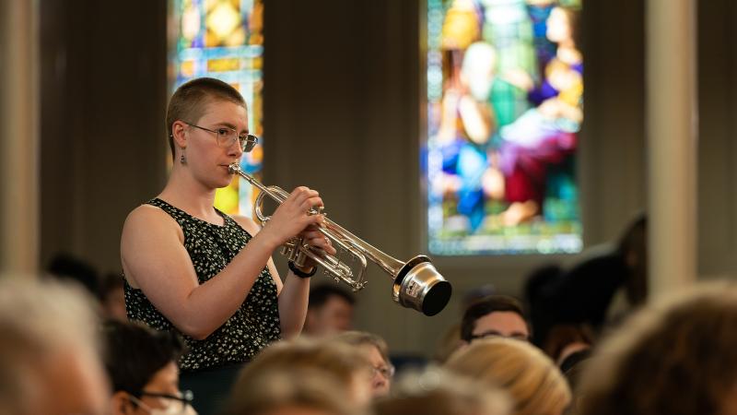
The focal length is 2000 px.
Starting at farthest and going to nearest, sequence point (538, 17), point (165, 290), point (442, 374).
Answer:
1. point (538, 17)
2. point (165, 290)
3. point (442, 374)

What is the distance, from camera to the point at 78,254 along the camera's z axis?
1691 centimetres

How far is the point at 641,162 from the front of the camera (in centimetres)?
1524

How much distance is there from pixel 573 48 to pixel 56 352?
14227mm

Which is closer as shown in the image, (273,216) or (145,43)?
(273,216)

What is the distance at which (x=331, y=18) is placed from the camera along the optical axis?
16.4 metres

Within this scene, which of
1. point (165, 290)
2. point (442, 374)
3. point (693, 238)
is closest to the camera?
point (442, 374)

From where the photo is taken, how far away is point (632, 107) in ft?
50.5

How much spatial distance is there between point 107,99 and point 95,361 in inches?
597

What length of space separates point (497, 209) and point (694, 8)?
700cm

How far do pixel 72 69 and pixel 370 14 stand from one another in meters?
2.76

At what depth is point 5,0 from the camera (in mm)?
10340

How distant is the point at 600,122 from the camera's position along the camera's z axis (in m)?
15.5

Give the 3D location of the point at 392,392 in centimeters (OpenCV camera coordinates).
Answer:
(3, 23, 247)

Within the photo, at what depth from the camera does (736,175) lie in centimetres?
1502

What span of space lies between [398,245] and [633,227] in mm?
3233

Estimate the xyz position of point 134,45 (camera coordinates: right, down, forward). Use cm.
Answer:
(-198, -137, 1695)

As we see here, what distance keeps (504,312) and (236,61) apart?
33.6 ft

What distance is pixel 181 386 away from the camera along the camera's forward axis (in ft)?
15.2

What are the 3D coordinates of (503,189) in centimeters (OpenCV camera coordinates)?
(110, -15, 1621)

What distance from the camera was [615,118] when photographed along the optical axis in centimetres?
1543

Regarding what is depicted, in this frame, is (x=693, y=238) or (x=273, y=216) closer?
(x=273, y=216)

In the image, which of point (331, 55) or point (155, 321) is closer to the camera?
point (155, 321)
